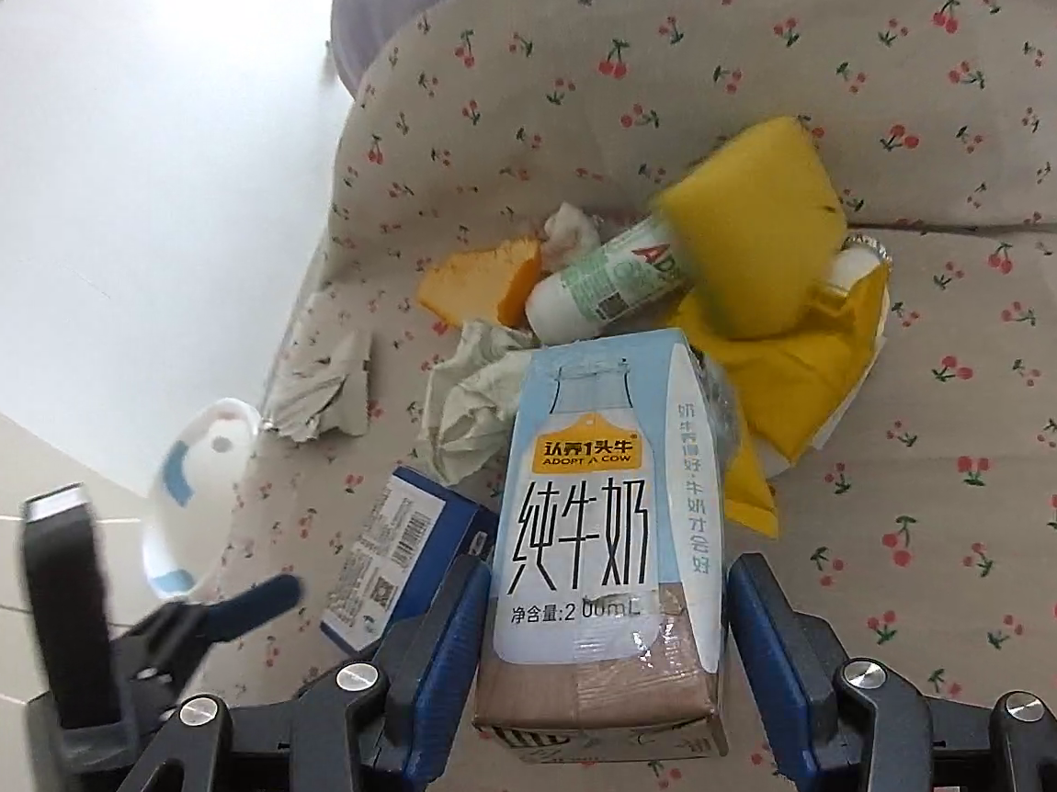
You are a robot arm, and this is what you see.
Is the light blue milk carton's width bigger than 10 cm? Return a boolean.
False
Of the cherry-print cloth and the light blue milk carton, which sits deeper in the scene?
The cherry-print cloth.
